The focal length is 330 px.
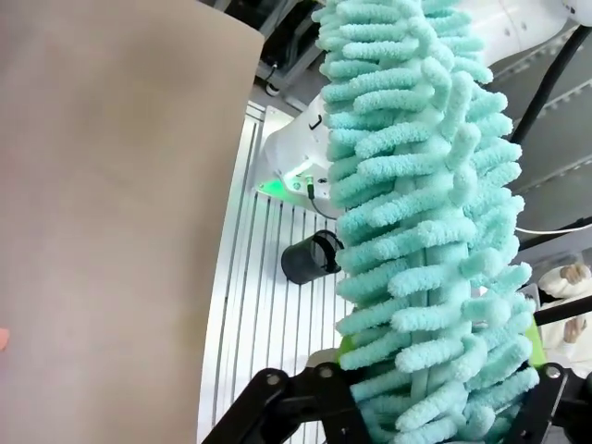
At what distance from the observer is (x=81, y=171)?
9.03 inches

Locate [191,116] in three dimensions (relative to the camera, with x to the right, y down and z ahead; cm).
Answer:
(-10.9, -12.2, 30.2)

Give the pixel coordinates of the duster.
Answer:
(416, 232)

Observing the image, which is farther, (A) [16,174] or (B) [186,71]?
(B) [186,71]

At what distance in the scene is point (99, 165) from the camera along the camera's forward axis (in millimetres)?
242

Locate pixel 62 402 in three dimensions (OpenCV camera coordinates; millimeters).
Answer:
(-187, 127, 190)

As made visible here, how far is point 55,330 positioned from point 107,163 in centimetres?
14.5

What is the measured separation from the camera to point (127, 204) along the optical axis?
257mm

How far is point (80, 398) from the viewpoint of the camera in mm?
200

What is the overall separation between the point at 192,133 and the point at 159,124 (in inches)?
1.34

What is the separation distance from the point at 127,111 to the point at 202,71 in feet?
0.313

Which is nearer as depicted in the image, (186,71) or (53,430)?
(53,430)

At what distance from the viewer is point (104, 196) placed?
245mm

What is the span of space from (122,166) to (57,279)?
11.1 cm

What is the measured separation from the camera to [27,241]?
0.622 ft

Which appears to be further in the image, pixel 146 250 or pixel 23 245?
pixel 146 250

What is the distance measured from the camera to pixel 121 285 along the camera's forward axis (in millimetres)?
242

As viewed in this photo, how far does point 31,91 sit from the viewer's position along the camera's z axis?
18.6 cm
